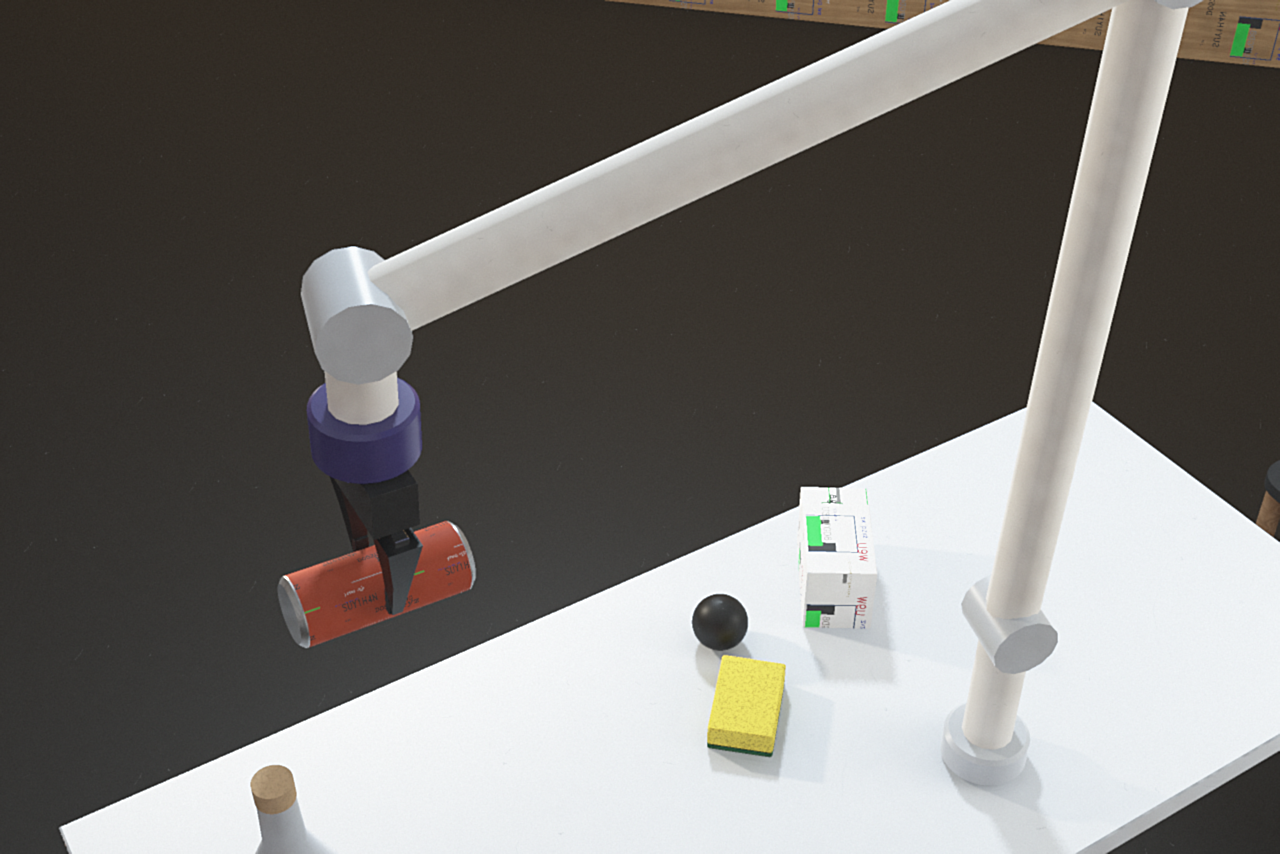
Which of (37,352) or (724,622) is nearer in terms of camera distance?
(724,622)

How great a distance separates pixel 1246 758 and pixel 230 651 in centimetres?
164.9

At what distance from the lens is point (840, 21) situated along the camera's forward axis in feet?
14.37

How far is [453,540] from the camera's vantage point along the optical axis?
1.18 metres

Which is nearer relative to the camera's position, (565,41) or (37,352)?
(37,352)

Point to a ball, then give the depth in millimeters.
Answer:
(720, 622), 1602 millimeters

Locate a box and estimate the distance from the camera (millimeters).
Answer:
[836, 558], 1629 millimeters

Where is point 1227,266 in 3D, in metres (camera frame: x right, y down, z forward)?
(1.249, -0.341, 3.485)

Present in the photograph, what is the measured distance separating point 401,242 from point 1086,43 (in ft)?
6.28

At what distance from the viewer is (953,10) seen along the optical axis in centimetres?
101.9

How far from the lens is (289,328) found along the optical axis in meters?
3.32

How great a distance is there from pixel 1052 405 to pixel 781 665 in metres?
0.46

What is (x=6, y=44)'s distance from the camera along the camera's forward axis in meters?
4.30

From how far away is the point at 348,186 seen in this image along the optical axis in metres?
3.75

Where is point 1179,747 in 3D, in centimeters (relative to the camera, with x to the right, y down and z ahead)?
(50.8, 30.2, 154.3)

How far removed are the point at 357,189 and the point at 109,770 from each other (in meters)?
1.67

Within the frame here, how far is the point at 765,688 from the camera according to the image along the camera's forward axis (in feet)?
5.13

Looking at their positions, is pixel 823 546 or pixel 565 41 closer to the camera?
pixel 823 546

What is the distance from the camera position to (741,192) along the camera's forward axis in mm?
3722
